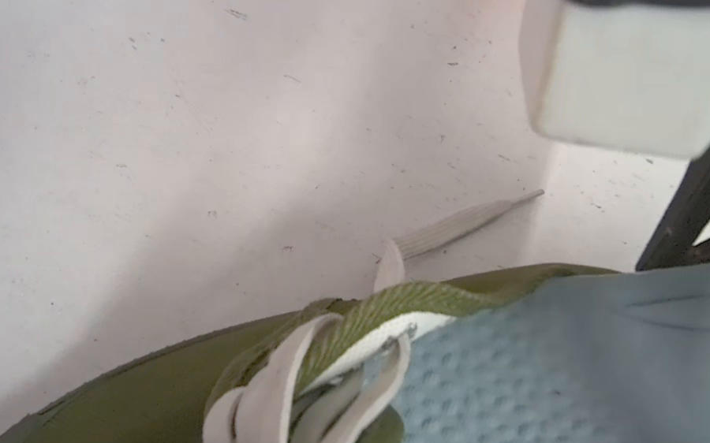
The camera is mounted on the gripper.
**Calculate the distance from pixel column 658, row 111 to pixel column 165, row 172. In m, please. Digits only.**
0.178

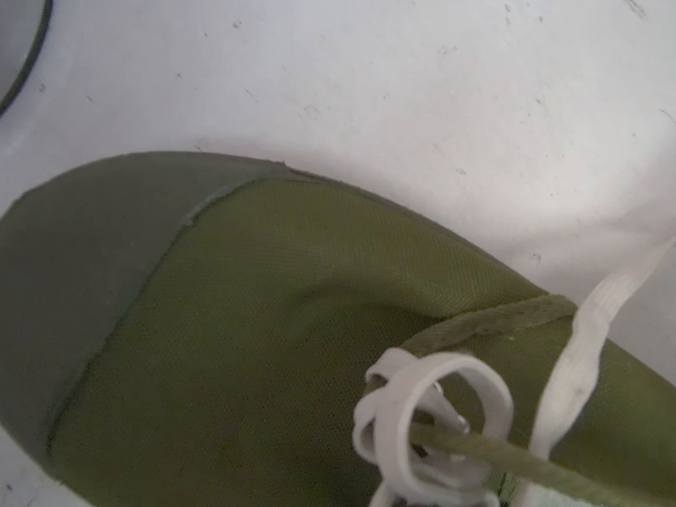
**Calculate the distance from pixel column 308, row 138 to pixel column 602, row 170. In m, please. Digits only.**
0.111

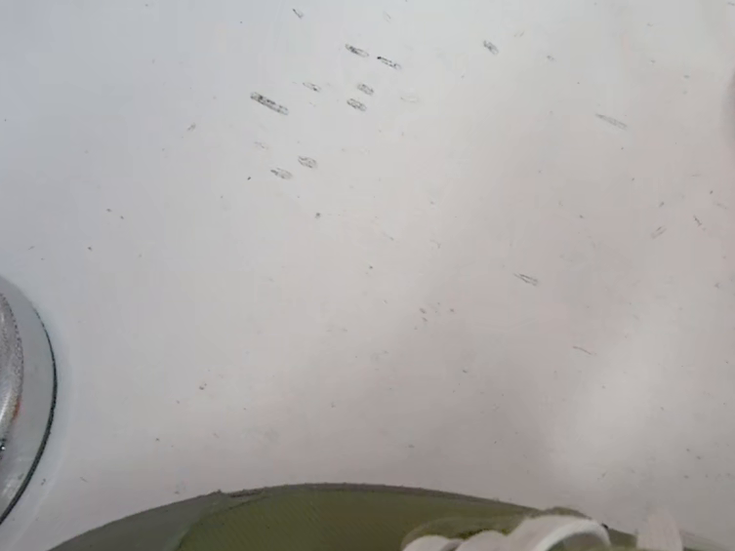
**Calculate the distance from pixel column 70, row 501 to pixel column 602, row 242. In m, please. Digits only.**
0.240

